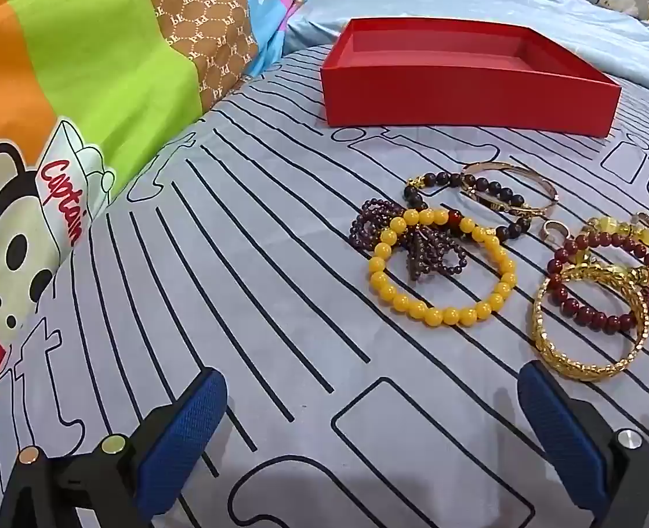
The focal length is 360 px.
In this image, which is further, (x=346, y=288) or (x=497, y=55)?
(x=497, y=55)

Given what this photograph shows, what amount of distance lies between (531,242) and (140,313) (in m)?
0.202

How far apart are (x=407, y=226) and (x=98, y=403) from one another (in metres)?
0.168

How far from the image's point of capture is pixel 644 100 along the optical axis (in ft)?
0.906

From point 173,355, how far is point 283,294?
0.191 feet

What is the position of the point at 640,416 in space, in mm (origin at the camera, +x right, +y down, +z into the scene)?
(121, 62, 89)

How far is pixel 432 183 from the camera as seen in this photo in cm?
19.6

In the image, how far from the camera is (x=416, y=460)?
10.3 centimetres

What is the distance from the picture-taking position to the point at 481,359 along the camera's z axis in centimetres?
12.3

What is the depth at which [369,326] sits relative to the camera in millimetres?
142

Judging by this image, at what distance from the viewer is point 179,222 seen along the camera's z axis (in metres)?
0.206

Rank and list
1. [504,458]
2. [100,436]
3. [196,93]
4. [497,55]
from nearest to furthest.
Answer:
1. [504,458]
2. [100,436]
3. [196,93]
4. [497,55]

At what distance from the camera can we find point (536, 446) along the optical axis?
0.096 meters

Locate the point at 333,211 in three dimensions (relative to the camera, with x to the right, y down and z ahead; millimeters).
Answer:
(5, -28, 193)

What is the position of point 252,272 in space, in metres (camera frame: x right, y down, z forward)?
(-0.035, 0.004, 0.171)

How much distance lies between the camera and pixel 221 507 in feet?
0.328

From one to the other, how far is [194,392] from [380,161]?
6.90 inches

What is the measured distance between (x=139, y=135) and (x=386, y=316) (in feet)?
0.876

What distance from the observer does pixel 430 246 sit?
0.156 m

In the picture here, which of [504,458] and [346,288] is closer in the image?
[504,458]

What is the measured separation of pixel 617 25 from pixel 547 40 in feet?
2.249

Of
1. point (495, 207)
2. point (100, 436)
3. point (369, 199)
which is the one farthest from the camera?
point (369, 199)

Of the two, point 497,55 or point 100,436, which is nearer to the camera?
point 100,436
